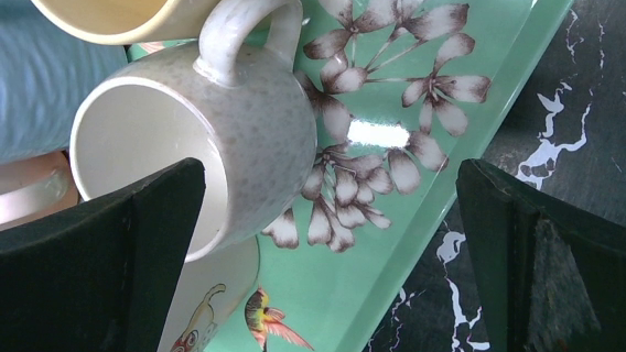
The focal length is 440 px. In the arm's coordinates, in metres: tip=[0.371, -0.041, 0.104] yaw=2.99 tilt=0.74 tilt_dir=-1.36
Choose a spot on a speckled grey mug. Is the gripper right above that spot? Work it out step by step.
Speckled grey mug: at (222, 101)
Spot straight below the gripper: (381, 118)
Offset right in the image ≈ -0.044 m
Offset up in the image ≈ 0.020 m
Image right, in the arm's axes = (cos(yaw), sin(yaw)) = (cos(2.99), sin(2.99)) = (-0.989, 0.151)
Image up, in the arm's axes = (-sin(yaw), cos(yaw)) = (-0.151, -0.989)
Move = offset right * image right + offset up * image up = -0.044 * (-0.989, 0.151) + 0.020 * (-0.151, -0.989) = (0.040, -0.026) m
Goal = tip + move = (0.371, -0.041) + (0.040, -0.026) = (0.411, -0.067) m
Length of the move = sqrt(0.040^2 + (-0.026)^2) = 0.048 m
Lined up (within 0.02 m)? 0.048 >= 0.02, so no
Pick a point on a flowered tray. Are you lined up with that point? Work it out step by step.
Flowered tray: at (422, 46)
Spot straight below the gripper: (381, 118)
Offset right in the image ≈ 0.019 m
Offset up in the image ≈ 0.038 m
Image right, in the arm's axes = (cos(yaw), sin(yaw)) = (cos(2.99), sin(2.99)) = (-0.989, 0.151)
Image up, in the arm's axes = (-sin(yaw), cos(yaw)) = (-0.151, -0.989)
Move = offset right * image right + offset up * image up = 0.019 * (-0.989, 0.151) + 0.038 * (-0.151, -0.989) = (-0.025, -0.035) m
Goal = tip + move = (0.371, -0.041) + (-0.025, -0.035) = (0.346, -0.076) m
Length of the move = sqrt((-0.025)^2 + (-0.035)^2) = 0.043 m
Lined up (within 0.02 m)? 0.043 >= 0.02, so no
